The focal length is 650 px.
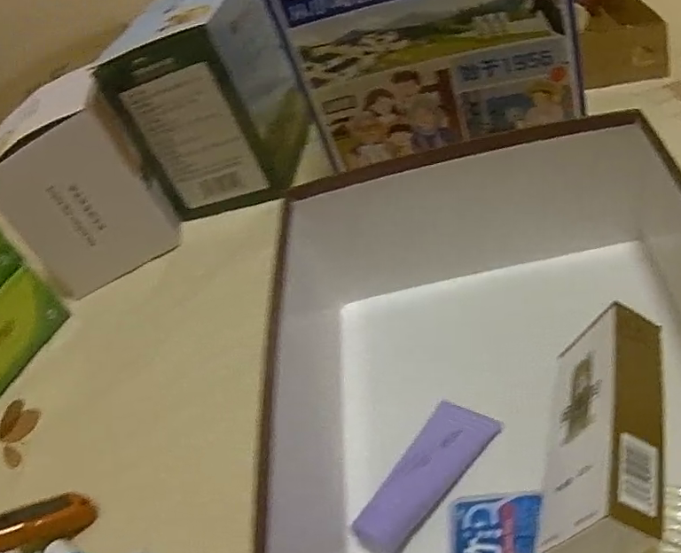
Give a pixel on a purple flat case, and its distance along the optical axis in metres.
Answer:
(427,471), 0.377 metres

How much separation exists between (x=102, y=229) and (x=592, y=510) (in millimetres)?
530

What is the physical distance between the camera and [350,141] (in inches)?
22.23

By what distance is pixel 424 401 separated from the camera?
435 millimetres

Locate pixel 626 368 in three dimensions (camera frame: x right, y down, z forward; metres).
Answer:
(0.149, 0.044, 0.323)

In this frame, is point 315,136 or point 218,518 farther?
point 315,136

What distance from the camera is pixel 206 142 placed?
628 mm

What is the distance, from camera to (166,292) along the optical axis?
0.62 metres

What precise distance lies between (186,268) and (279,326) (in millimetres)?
301

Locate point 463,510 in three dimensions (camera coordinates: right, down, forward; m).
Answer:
(0.066, 0.125, 0.336)

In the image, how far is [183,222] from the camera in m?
0.70

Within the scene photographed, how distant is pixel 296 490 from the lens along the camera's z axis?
12.72 inches

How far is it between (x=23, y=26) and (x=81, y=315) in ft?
2.63

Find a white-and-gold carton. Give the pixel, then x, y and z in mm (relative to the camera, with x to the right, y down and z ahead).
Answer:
(603, 439), at (126, 75, 293)

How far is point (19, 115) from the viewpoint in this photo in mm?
617

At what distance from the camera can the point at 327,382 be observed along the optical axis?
0.43m

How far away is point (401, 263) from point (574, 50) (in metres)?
0.23

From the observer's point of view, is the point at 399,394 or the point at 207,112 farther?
the point at 207,112
